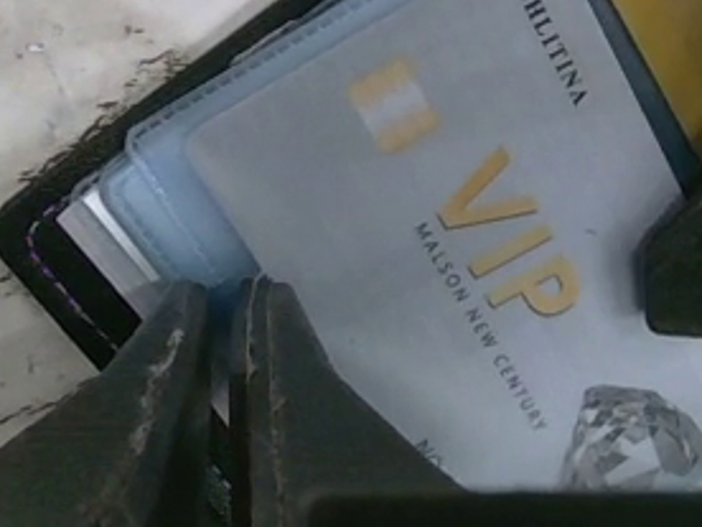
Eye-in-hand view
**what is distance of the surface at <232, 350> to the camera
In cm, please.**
14.8 cm

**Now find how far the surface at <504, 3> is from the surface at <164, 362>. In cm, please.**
7.1 cm

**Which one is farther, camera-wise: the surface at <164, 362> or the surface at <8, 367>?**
the surface at <8, 367>

